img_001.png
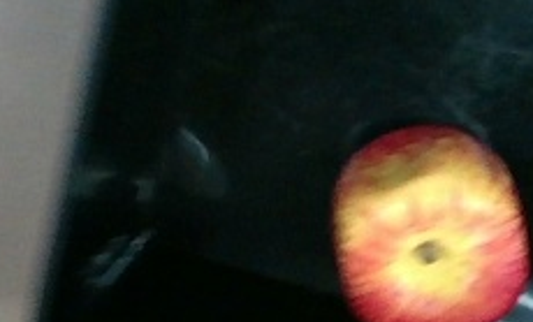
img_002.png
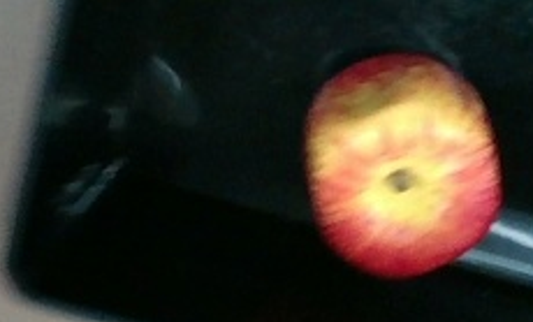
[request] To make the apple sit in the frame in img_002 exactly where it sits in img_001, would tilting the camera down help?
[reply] no
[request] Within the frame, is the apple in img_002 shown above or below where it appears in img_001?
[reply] above
